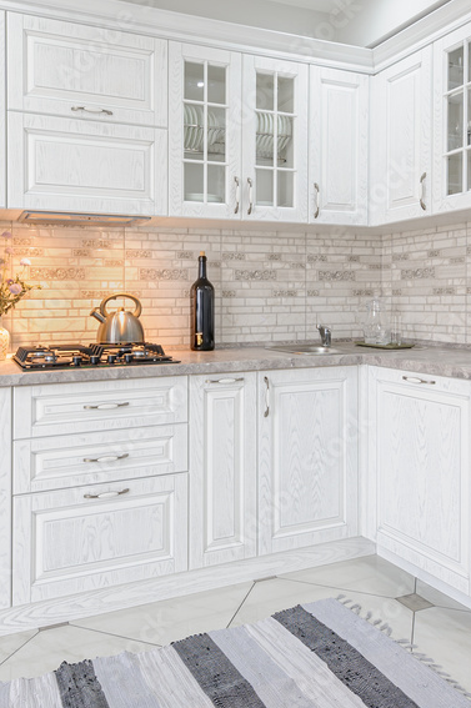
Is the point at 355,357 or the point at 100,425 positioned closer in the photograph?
the point at 100,425

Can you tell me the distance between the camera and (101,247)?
2.99 meters

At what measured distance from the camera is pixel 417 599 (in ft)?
8.85

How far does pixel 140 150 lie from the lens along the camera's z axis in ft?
8.81

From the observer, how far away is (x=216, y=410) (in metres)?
2.68

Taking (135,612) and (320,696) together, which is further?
(135,612)

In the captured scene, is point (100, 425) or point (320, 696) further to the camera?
point (100, 425)

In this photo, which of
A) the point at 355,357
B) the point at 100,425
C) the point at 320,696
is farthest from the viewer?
the point at 355,357

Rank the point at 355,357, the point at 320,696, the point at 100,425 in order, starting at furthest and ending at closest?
the point at 355,357 > the point at 100,425 > the point at 320,696

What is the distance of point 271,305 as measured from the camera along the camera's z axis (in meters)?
3.46

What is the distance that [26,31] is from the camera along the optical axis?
240 centimetres

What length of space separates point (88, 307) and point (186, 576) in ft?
4.15

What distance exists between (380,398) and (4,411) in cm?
162

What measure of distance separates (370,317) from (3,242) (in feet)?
6.39

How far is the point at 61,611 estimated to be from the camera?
245 cm

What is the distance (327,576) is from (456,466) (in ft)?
2.61

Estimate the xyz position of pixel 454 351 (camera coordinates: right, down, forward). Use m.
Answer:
(1.04, -0.03, 3.12)

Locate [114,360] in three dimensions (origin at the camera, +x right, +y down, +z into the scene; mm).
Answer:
(-495, 19, 2546)

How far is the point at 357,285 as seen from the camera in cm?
372

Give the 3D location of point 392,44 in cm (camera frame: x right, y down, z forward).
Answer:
(80, -157, 306)

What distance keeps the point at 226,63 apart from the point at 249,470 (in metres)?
1.87

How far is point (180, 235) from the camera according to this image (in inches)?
126

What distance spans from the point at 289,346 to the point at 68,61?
5.92 feet
